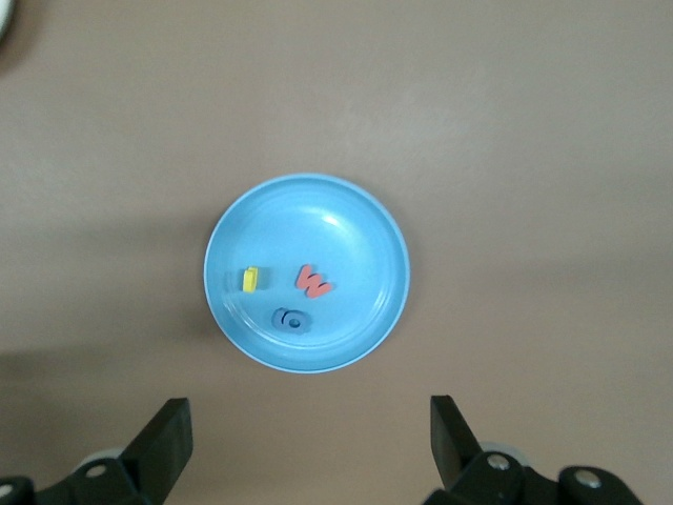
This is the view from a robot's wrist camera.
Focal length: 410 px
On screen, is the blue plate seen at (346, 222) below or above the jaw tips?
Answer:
above
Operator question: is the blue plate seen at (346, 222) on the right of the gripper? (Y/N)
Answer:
Y
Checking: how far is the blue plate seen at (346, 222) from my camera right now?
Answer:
roughly 40.2 cm
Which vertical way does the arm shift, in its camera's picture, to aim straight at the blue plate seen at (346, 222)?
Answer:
up
